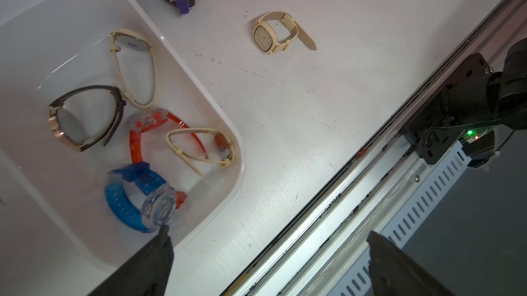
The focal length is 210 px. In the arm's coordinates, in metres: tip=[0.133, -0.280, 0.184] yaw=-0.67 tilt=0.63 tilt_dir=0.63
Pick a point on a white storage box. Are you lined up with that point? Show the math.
White storage box: pixel (43, 41)
Where the gripper would land if it went straight down: (241, 191)
Gap right in the image ~ -0.207 m
Gap up in the image ~ 0.152 m
Image right, in the arm's axes = (cos(yaw), sin(yaw)) = (cos(-0.67), sin(-0.67)) = (0.784, -0.621)
Image up, in the arm's axes = (-sin(yaw), cos(yaw)) = (0.621, 0.784)
Move = gap right * image right + gap up * image up = -0.207 * (0.784, -0.621) + 0.152 * (0.621, 0.784) = (-0.068, 0.248) m
New position = tip + move = (0.133, -0.280) + (-0.068, 0.248) = (0.065, -0.032) m
Distance to move = sqrt((-0.068)**2 + 0.248**2) = 0.257 m
Lined up (within 0.02 m)? 0.257 >= 0.02, so no
